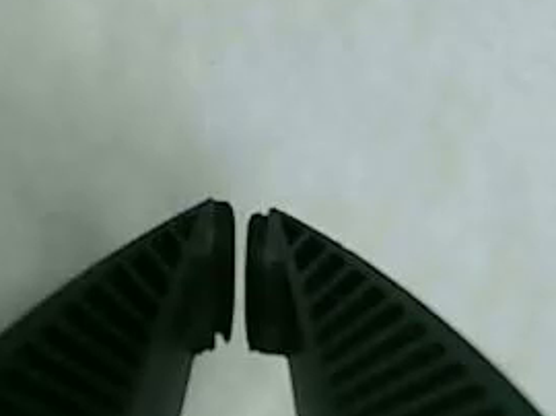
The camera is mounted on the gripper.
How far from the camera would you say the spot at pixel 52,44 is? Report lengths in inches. 5.4
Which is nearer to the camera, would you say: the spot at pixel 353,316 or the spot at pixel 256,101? spot at pixel 353,316
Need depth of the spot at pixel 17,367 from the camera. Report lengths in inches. 3.9
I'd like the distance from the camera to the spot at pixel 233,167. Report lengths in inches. 5.6
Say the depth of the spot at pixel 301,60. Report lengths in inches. 5.6
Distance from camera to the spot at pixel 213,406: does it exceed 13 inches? no
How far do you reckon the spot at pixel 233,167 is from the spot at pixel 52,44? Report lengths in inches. 1.3
